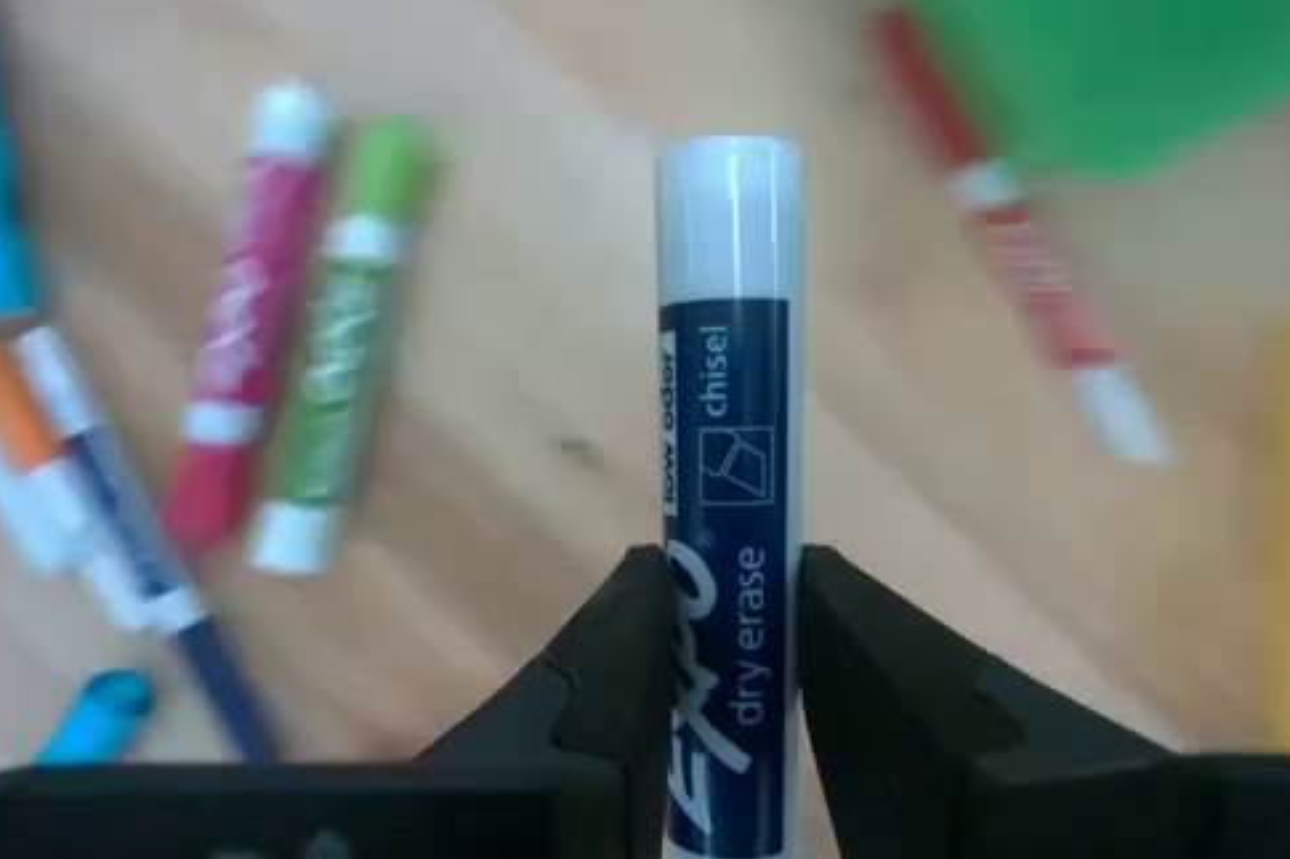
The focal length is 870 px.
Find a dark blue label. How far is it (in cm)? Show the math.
Pixel: (719, 333)
Edge pixels: (677, 580), (786, 578)
Size in pixels = √((786 - 677)² + (580 - 578)²) = 109 px
Physical size ≈ 1.2 cm
Depth = focal length × physical size / size in pixels = 870 × 1.2 / 109 = 9.6 cm
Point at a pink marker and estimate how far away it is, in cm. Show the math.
Pixel: (254, 312)
Edge pixels: (211, 310), (291, 329)
Size in pixels = √((291 - 211)² + (329 - 310)²) = 82 px
Physical size ≈ 2.0 cm
Depth = focal length × physical size / size in pixels = 870 × 2.0 / 82 = 21.2 cm
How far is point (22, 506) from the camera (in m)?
0.23
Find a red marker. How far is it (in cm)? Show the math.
Pixel: (1028, 264)
Edge pixels: (880, 14), (1144, 460)
Size in pixels = √((1144 - 880)² + (460 - 14)²) = 518 px
Physical size ≈ 13.7 cm
Depth = focal length × physical size / size in pixels = 870 × 13.7 / 518 = 23.0 cm
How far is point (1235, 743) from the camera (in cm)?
23.3
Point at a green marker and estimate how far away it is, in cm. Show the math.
Pixel: (323, 424)
Edge pixels: (290, 573), (400, 119)
Size in pixels = √((400 - 290)² + (573 - 119)²) = 467 px
Physical size ≈ 12.1 cm
Depth = focal length × physical size / size in pixels = 870 × 12.1 / 467 = 22.5 cm
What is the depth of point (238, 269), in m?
0.22
